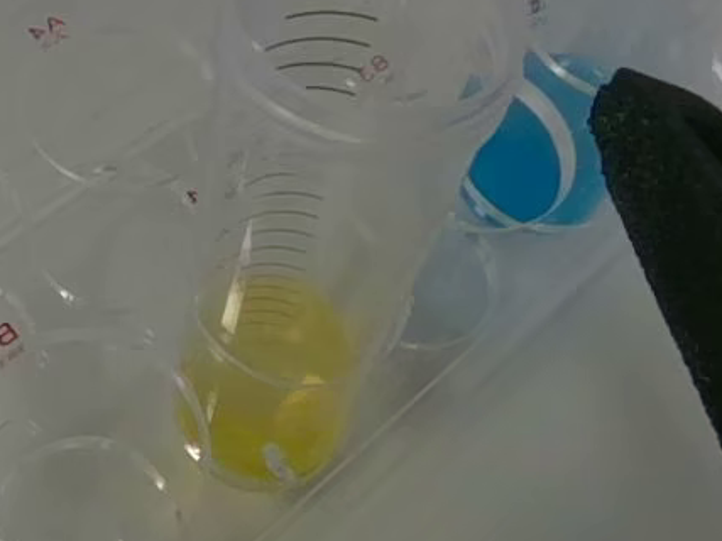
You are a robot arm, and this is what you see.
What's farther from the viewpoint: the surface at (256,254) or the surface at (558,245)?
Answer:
the surface at (558,245)
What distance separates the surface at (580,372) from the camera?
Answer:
24.4 cm
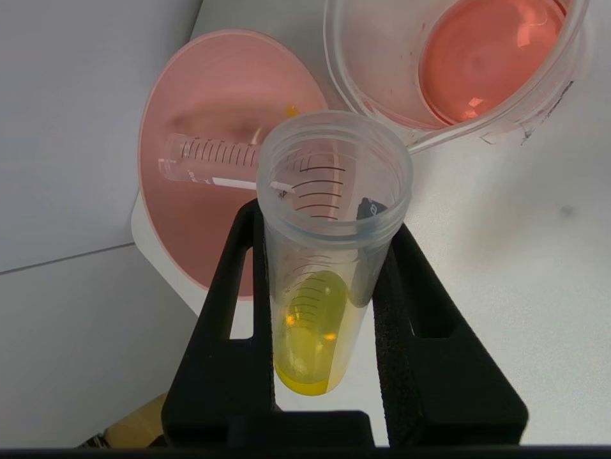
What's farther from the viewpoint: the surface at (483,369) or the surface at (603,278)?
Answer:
the surface at (603,278)
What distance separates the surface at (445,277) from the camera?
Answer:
25.2 cm
